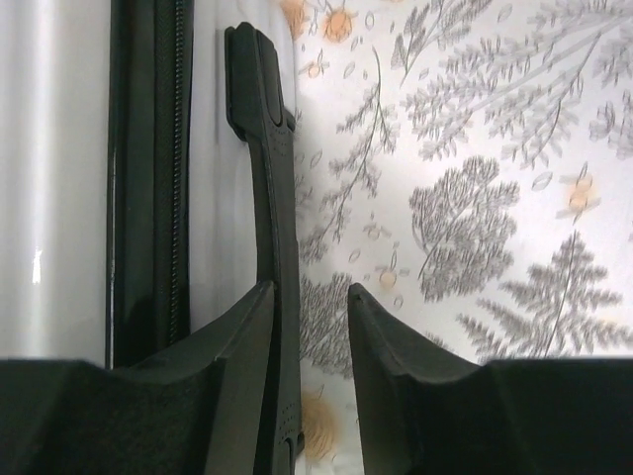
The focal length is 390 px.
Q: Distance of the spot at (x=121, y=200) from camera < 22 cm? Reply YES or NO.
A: YES
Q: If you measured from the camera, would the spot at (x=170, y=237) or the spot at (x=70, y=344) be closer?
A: the spot at (x=70, y=344)
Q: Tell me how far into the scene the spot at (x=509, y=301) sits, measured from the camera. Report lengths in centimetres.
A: approx. 18.2 cm
